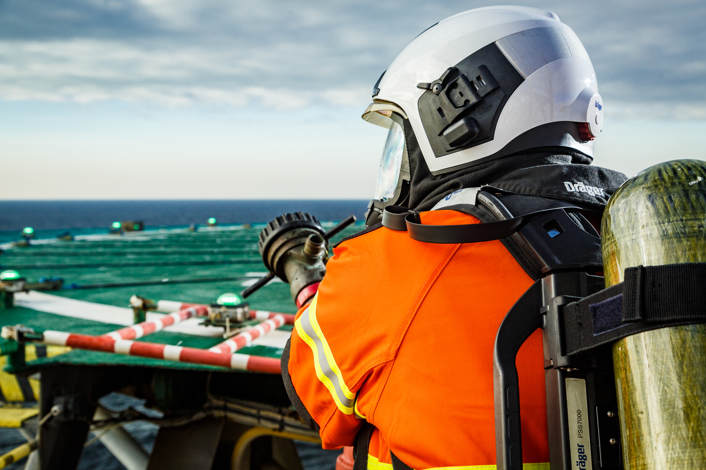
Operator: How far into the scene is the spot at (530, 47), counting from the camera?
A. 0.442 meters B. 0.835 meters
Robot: B. 0.835 meters
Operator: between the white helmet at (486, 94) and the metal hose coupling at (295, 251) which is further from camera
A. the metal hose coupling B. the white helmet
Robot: A. the metal hose coupling
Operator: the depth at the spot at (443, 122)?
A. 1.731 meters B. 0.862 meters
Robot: B. 0.862 meters
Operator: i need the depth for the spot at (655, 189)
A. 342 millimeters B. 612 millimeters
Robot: B. 612 millimeters
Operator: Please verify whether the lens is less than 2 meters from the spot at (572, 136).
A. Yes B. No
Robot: A. Yes
